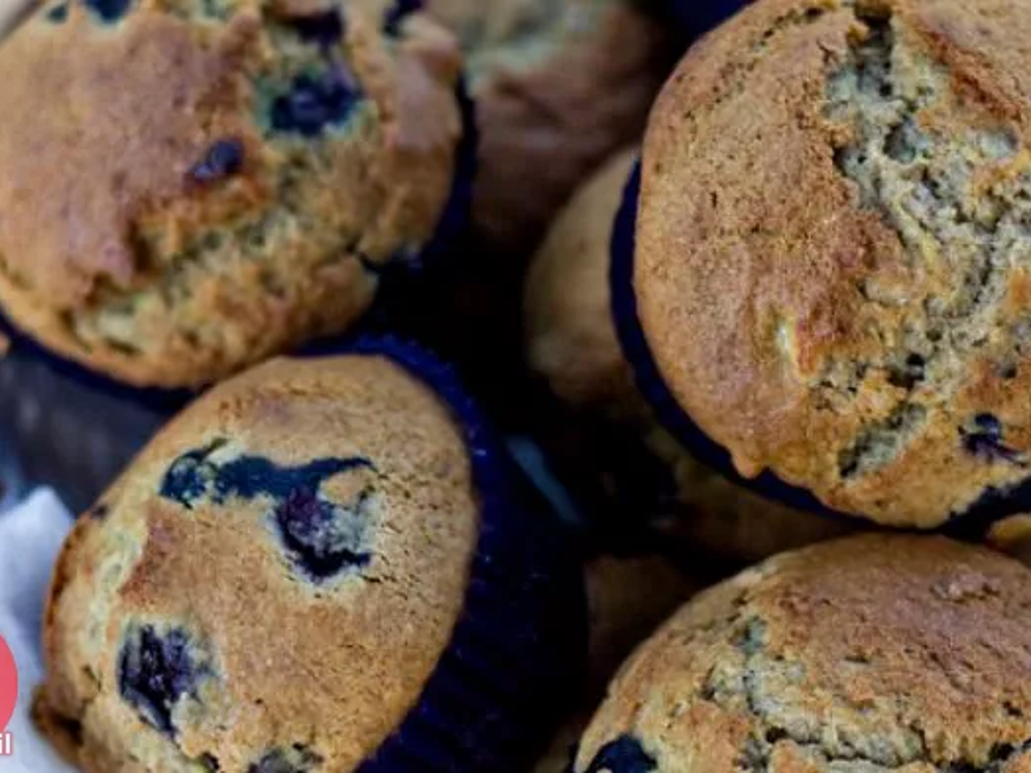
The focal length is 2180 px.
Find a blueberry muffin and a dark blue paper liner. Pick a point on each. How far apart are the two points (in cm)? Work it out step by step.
Blueberry muffin: at (618, 404), depth ≈ 30.8 cm
Dark blue paper liner: at (768, 480), depth ≈ 26.7 cm
Difference across the image ≈ 1.8 cm
Depth difference = 30.8 - 26.7 = 4.1 cm
Distance = √(difference across the image² + depth difference²) = √(1.8² + 4.1²) = 4.5 cm
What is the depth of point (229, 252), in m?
0.292
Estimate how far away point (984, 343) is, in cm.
25.3
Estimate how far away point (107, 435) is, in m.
0.318
